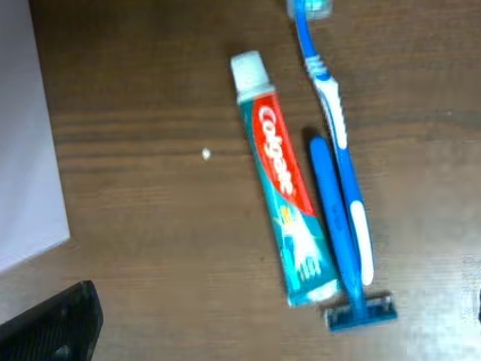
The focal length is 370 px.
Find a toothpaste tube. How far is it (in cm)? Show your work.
Location: (280, 191)
Edges: (235, 56), (317, 302)
Span in the image = √((317 - 235)² + (302 - 56)²) = 259 px
True span ≈ 14.5 cm
Distance = focal length × true span / span in the image = 370 × 14.5 / 259 = 20.7 cm
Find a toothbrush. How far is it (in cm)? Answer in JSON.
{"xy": [331, 112], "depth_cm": 20.0}
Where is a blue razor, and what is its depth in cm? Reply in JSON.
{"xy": [342, 260], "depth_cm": 20.8}
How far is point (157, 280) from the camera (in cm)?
23.3
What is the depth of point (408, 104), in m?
0.21
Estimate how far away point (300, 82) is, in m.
0.21
